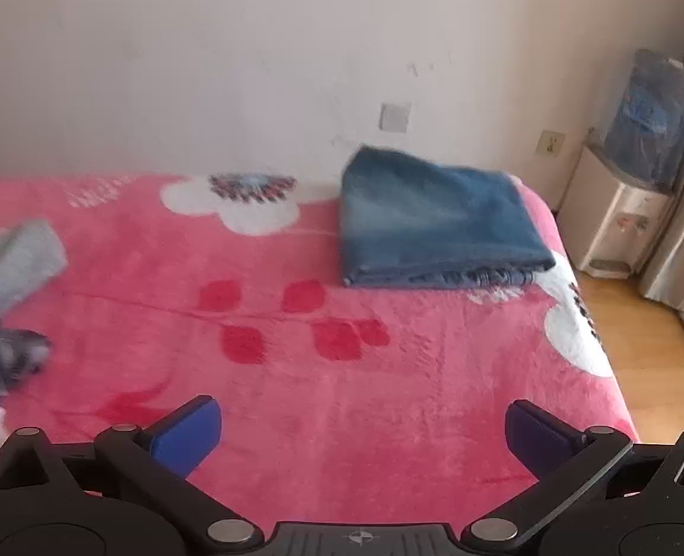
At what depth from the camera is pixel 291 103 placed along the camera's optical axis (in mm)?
1215

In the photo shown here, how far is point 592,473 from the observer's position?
0.068 meters

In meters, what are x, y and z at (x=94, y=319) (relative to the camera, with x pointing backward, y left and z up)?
(-0.375, 0.238, -0.039)

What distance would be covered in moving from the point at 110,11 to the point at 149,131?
42.7cm

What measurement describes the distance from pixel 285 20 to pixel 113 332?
101.1 centimetres

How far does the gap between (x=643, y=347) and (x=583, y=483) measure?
1.318m

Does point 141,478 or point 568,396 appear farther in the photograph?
point 568,396

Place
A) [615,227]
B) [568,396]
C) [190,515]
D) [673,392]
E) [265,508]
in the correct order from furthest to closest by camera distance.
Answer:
[615,227], [673,392], [568,396], [265,508], [190,515]

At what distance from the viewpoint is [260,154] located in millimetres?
1330

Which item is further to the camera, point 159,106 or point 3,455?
point 159,106

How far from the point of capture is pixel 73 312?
1.202 feet

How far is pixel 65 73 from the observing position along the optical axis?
1.121m

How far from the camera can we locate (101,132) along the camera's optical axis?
4.172 ft

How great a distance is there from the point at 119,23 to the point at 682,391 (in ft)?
6.457

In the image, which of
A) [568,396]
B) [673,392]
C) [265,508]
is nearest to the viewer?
[265,508]

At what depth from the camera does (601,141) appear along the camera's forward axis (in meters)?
1.178

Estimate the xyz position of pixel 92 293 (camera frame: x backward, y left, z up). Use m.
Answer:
(-0.393, 0.252, -0.014)

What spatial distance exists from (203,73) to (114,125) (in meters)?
0.373

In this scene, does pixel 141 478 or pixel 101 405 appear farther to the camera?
pixel 101 405

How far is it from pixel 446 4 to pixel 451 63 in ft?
0.580

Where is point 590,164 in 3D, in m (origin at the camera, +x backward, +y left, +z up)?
(-1.219, -0.791, 0.369)

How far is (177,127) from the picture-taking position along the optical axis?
1268 millimetres

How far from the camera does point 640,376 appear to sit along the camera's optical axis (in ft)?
3.261
